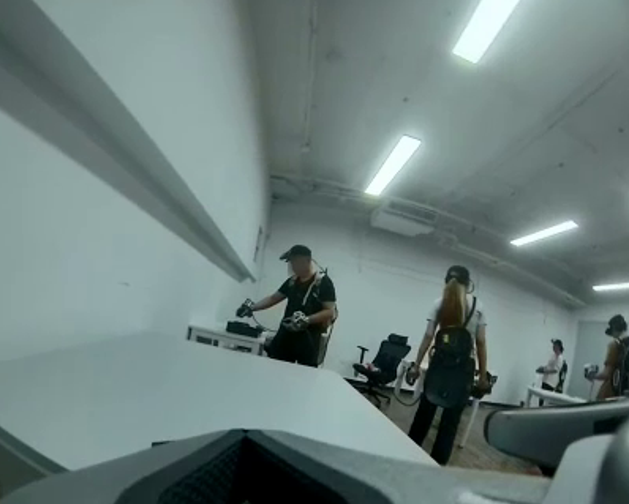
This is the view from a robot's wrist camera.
Can you tell if the tabletop near (144,389) is more than 9 inches away from the camera? (yes/no)
Answer: yes
Can you tell if pixel (117,267) is more than 10 inches away from the camera? (yes/no)
Answer: yes
Can you tell if pixel (138,436) is more than 4 inches away from the camera? (yes/no)
Answer: yes
Can you tell if pixel (165,128) is more than 60 inches away from the camera? (yes/no)
Answer: no
Can you tell if pixel (359,353) is more than 300 inches away from the camera? (yes/no)
Answer: no
Can you tell if pixel (173,398) is more than 22 inches away from the camera? (yes/no)
Answer: no
